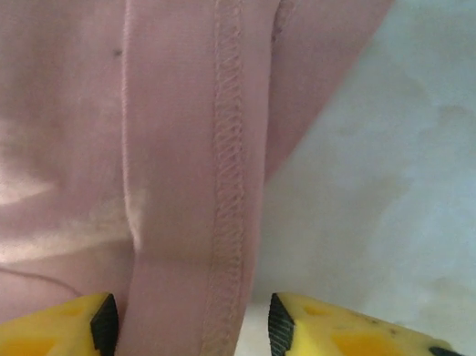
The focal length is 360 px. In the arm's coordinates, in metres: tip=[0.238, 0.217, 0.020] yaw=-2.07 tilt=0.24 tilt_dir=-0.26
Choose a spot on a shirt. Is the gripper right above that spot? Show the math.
Shirt: pixel (36, 116)
Where the gripper would land: (194, 310)
Offset right in the picture ≈ -0.042 m
Offset up in the picture ≈ 0.050 m
Picture right, in the arm's axes = (cos(yaw), sin(yaw)) = (cos(-2.07), sin(-2.07)) = (-0.479, -0.878)
Picture up, in the arm's axes = (-sin(yaw), cos(yaw)) = (0.878, -0.479)
Move = offset right × picture right + offset up × picture up = -0.042 × (-0.479, -0.878) + 0.050 × (0.878, -0.479) = (0.064, 0.013) m
Target = tip + move = (0.238, 0.217) + (0.064, 0.013) = (0.302, 0.230) m
Length of the move = √(0.064² + 0.013²) = 0.065 m
Lined up (within 0.02 m)? 0.065 ≥ 0.02, so no
